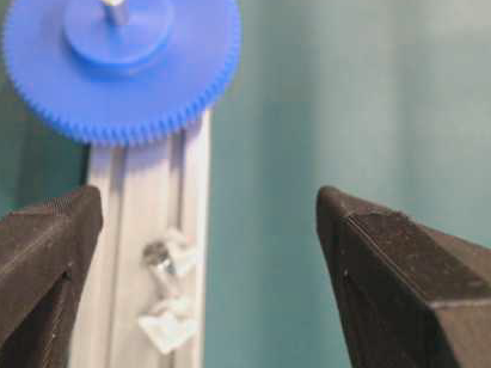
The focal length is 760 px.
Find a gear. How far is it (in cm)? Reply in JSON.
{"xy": [54, 71], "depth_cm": 37.2}
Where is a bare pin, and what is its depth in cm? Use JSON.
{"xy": [157, 256], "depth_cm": 30.8}
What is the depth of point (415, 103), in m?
0.423
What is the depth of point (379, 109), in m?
0.421
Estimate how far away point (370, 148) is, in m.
0.408
